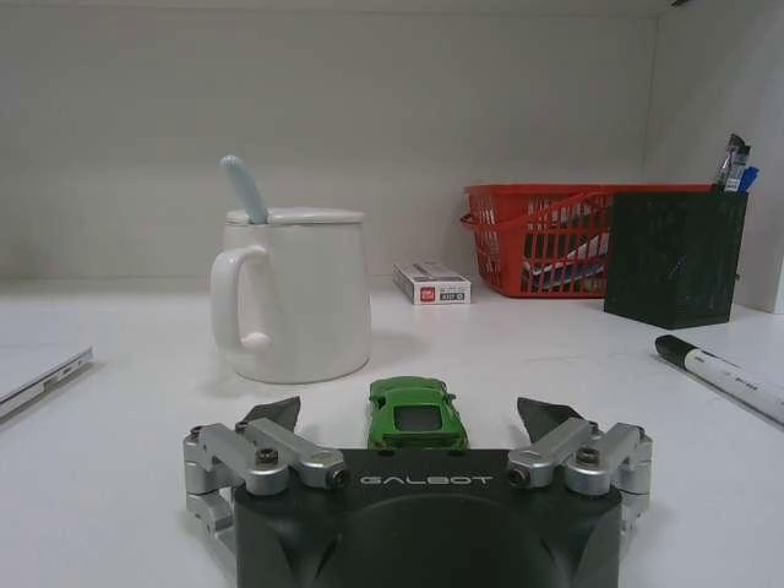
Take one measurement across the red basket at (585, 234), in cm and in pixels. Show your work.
Physical size ≈ 11.6 cm
Edge pixels: (585, 185), (585, 297)
Size in pixels = 297 - 185 = 112 px
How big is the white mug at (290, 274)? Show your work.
Physical size ≈ 9.7 cm
Edge pixels: (290, 208), (290, 382)
Size in pixels = 382 - 208 = 174 px
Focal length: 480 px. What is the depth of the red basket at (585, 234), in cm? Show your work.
Distance from the camera = focal length · physical size / size in pixels = 480 · 11.6 / 112 = 49.7 cm
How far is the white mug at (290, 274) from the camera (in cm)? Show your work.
Distance from the camera = focal length · physical size / size in pixels = 480 · 9.7 / 174 = 26.8 cm
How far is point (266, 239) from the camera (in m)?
0.256
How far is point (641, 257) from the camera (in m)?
0.400
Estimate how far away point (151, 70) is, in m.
0.575
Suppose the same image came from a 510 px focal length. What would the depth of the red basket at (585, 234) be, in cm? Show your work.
Distance from the camera = focal length · physical size / size in pixels = 510 · 11.6 / 112 = 52.8 cm
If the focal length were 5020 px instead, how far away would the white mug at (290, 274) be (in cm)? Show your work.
Distance from the camera = focal length · physical size / size in pixels = 5020 · 9.7 / 174 = 279.9 cm
